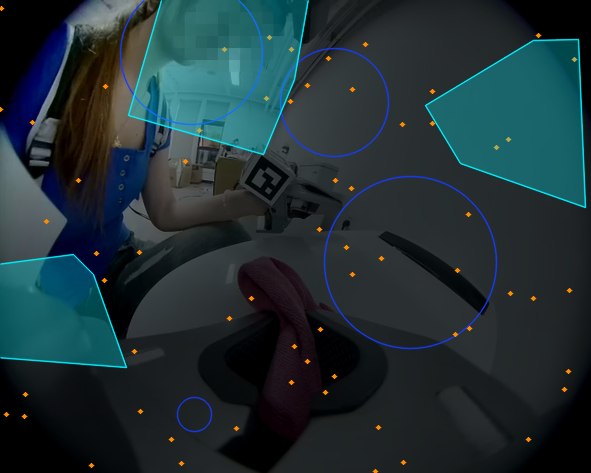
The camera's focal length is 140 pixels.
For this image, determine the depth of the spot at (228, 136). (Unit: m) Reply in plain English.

Estimated at 3.499 m.

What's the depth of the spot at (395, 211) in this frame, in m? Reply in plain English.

0.515 m from the camera.

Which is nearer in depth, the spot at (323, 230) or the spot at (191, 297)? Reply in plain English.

I'd say the spot at (191, 297).

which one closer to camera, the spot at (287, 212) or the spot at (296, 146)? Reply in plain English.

Going with the spot at (287, 212).

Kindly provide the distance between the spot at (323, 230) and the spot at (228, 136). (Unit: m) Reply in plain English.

About 4.626 m, straight-line.

